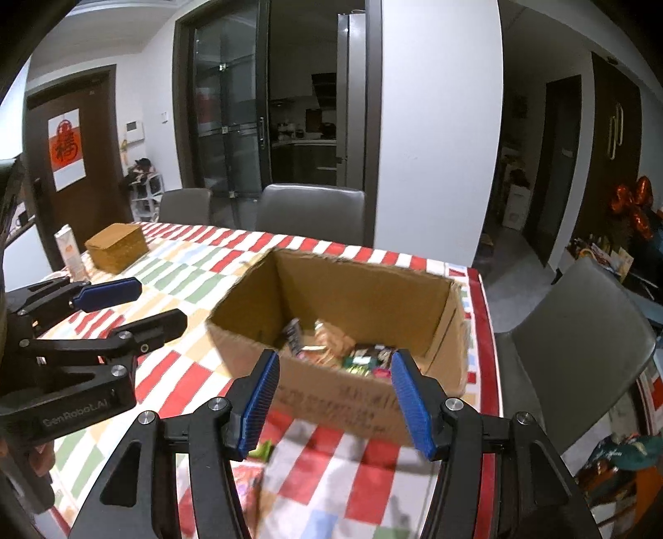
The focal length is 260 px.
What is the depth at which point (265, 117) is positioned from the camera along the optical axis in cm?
129.9

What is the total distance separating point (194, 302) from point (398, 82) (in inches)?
48.53

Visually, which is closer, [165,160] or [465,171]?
[465,171]

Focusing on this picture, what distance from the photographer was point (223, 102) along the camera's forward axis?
1.31 metres

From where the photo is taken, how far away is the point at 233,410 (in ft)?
0.24

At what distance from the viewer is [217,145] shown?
1532 mm

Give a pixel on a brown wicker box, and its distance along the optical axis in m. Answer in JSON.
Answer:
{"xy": [118, 247], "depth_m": 0.538}

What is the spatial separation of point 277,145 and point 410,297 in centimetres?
342.5

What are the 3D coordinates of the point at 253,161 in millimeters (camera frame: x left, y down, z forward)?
(554, -845, 1535)

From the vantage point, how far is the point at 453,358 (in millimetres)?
211

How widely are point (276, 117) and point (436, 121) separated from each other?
3.20m

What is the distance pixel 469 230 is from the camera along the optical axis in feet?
3.97

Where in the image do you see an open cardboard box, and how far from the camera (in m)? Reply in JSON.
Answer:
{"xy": [340, 398], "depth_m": 0.203}

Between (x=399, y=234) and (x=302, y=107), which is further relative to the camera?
(x=302, y=107)

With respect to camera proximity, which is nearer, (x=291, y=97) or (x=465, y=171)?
(x=465, y=171)

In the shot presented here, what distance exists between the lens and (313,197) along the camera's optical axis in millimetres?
754

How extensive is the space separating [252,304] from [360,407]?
0.564 feet

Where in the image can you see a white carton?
(71, 249)

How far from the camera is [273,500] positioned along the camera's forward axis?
196mm

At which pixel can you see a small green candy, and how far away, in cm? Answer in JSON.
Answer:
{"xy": [263, 450], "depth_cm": 23.7}

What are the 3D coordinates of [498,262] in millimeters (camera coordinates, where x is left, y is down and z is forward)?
(-1517, -214, 2023)
